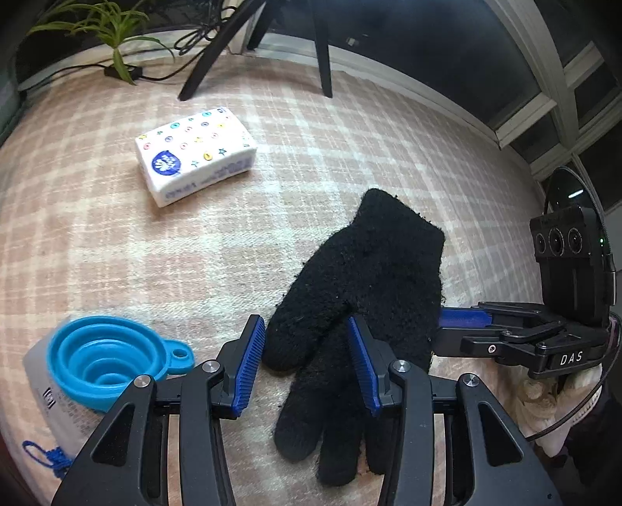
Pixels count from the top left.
- For pixel x=452, y=88 and pixel x=203, y=111, how much farther from the camera is the first (mm)?
- around 230 millimetres
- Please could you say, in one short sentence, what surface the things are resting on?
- They are resting on a surface covered with a pale pink and cream plaid cloth.
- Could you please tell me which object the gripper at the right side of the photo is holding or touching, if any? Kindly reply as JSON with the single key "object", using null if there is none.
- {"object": "black glove"}
- the depth at the pink plaid-covered desk at x=349, y=156 (mm)?
- around 211 millimetres
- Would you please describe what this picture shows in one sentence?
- Two black grippers with blue pads are at a black fuzzy glove on a checked cloth, with a white patterned packet, a blue funnel-like item and a green plant nearby.
